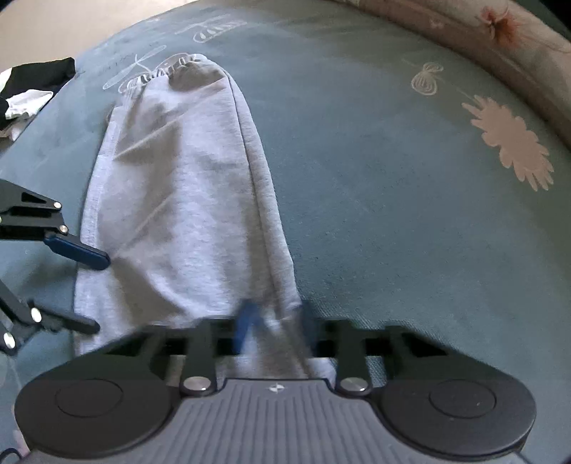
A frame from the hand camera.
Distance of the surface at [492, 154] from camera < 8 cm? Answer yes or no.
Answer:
no
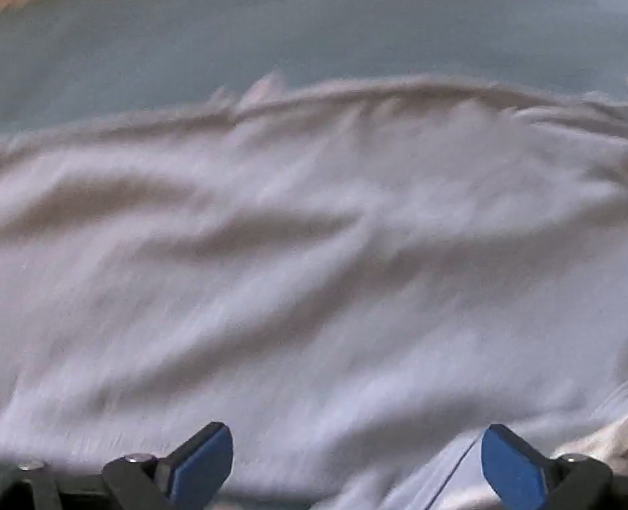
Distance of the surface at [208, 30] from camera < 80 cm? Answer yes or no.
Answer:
yes
